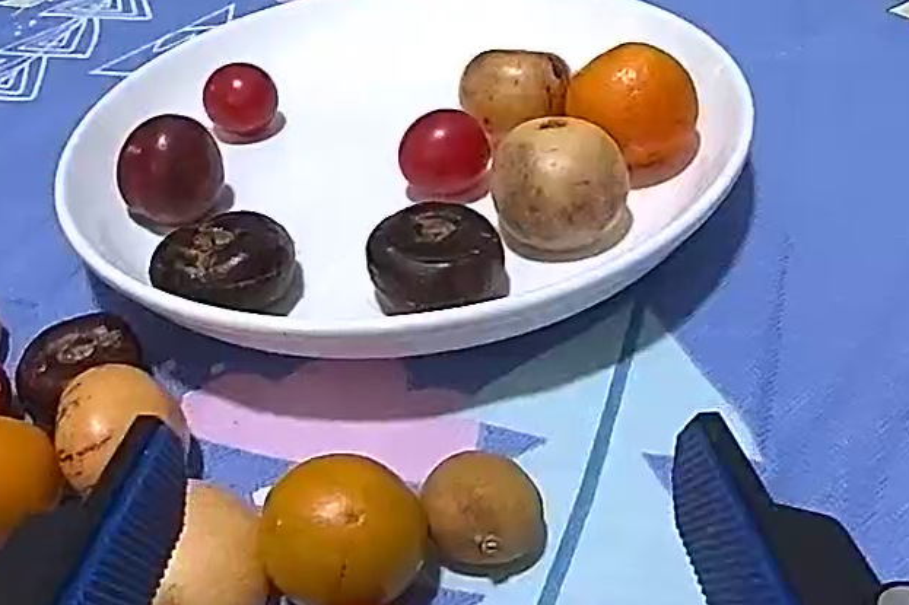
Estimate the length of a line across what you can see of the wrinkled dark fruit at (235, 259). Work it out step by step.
True span ≈ 4.3 cm
Opposite edges: (155, 250), (296, 266)
Span in pixels = √((296 - 155)² + (266 - 250)²) = 142 px
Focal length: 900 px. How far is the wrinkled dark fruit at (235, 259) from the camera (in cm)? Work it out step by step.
Depth = focal length · true span / span in pixels = 900 · 4.3 / 142 = 27.3 cm
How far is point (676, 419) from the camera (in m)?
0.233
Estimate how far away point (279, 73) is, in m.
0.409
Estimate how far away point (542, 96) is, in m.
0.317
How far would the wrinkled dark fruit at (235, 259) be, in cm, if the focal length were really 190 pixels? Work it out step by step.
Depth = focal length · true span / span in pixels = 190 · 4.3 / 142 = 5.8 cm
